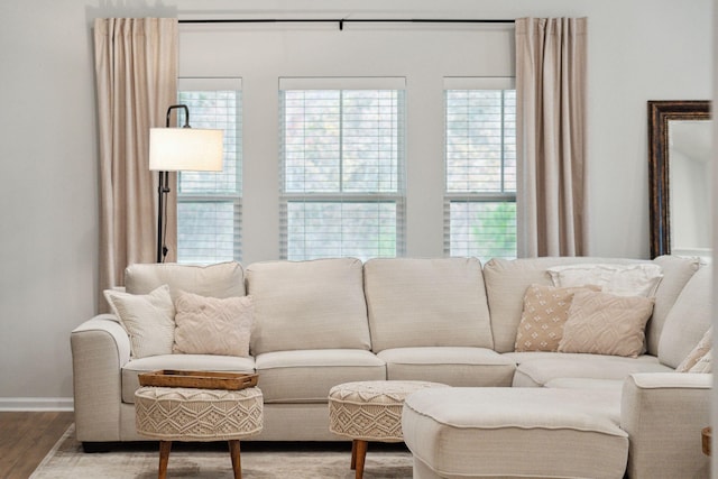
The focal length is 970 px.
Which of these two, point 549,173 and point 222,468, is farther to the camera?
point 549,173

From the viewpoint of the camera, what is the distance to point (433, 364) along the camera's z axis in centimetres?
467

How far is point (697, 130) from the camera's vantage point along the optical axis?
5.93 meters

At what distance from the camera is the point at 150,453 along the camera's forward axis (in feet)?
15.2

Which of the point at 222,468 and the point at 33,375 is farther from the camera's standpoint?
the point at 33,375

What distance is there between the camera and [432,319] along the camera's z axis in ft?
17.0

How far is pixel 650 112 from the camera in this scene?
5.92 metres

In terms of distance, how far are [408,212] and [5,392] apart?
8.84 ft

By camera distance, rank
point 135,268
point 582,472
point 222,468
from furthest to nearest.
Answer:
point 135,268 → point 222,468 → point 582,472

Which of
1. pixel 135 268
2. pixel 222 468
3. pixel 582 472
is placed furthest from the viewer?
pixel 135 268

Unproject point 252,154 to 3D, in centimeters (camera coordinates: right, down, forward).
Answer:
(-65, -52, 591)

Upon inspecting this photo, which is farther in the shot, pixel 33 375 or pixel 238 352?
pixel 33 375

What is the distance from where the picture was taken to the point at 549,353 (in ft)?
15.9

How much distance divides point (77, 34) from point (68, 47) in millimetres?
98

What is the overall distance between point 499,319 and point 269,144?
1.79 m

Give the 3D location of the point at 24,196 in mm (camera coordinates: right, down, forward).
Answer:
(-2033, -259, 5863)

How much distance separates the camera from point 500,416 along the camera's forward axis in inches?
117

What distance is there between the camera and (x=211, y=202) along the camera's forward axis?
5.96 m

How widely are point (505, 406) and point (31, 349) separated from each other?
3735 mm

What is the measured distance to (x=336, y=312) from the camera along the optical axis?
513 centimetres

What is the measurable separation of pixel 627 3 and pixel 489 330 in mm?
2280

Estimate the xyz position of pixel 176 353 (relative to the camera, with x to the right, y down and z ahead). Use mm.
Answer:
(-917, 576, 4859)

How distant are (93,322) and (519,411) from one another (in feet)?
8.20
